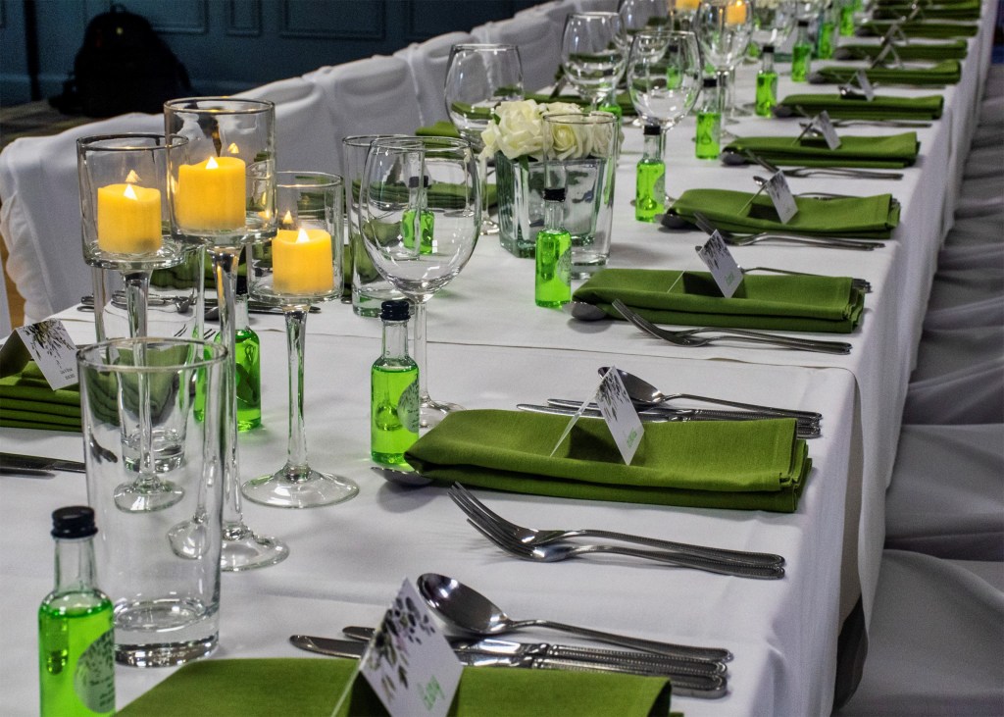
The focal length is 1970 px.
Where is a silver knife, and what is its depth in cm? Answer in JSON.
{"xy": [527, 662], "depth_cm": 90.5}
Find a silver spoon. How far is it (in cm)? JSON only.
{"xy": [499, 624], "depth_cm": 93.9}
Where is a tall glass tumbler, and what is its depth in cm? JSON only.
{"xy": [153, 539], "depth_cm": 85.7}
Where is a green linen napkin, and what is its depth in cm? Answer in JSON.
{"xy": [331, 678], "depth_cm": 87.0}
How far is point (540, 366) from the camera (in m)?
1.36
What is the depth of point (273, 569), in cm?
101.3
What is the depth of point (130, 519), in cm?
84.9
